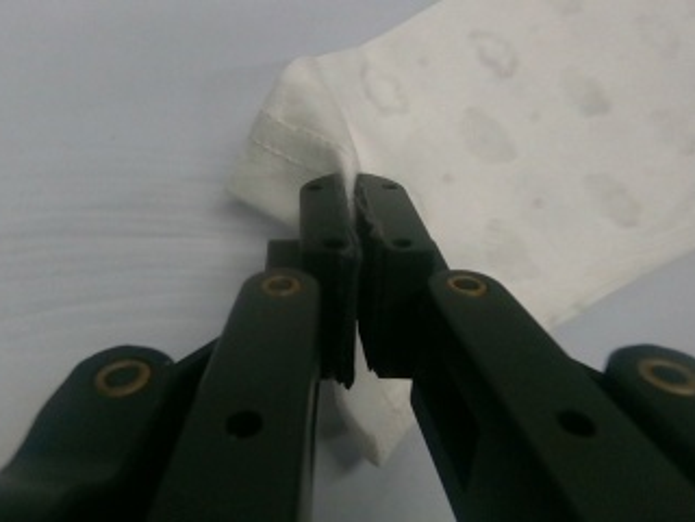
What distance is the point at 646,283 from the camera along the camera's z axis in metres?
0.15

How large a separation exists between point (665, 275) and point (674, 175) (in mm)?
37

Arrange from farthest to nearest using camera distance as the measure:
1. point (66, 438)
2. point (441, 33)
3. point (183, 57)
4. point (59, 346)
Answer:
point (441, 33)
point (183, 57)
point (59, 346)
point (66, 438)

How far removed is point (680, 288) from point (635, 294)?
1.8 centimetres

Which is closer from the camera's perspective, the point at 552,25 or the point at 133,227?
the point at 133,227

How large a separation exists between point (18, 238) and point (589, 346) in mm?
150

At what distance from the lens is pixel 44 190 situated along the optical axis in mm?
108

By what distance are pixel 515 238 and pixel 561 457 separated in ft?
0.32

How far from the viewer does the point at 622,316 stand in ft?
0.47

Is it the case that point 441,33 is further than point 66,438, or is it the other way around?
point 441,33

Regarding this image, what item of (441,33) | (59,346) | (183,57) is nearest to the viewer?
(59,346)

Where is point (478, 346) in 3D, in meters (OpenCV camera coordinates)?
(0.018, 0.012, 0.068)

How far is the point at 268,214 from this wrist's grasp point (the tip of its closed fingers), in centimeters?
1.8

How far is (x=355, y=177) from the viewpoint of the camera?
0.11 metres

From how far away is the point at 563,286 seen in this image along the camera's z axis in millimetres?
140

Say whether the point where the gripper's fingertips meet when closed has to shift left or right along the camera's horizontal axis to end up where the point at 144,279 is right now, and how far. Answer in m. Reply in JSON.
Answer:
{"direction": "left", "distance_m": 0.045}

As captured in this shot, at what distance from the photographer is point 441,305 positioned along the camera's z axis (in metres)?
0.08

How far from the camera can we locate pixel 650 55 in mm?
176

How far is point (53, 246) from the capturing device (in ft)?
0.34

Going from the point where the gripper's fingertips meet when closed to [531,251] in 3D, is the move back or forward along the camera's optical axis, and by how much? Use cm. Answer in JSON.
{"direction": "forward", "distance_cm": 3.2}

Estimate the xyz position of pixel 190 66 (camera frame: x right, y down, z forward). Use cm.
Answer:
(-4.3, -5.3, 12.6)

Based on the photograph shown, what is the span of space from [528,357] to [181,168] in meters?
0.09

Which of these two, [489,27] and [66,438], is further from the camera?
[489,27]

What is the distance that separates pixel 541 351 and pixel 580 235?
3.60 inches

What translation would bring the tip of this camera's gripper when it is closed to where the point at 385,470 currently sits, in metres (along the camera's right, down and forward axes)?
(0.012, 0.054, 0.004)

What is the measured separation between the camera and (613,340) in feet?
0.46

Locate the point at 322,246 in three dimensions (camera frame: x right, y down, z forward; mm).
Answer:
(-5, -3, 85)
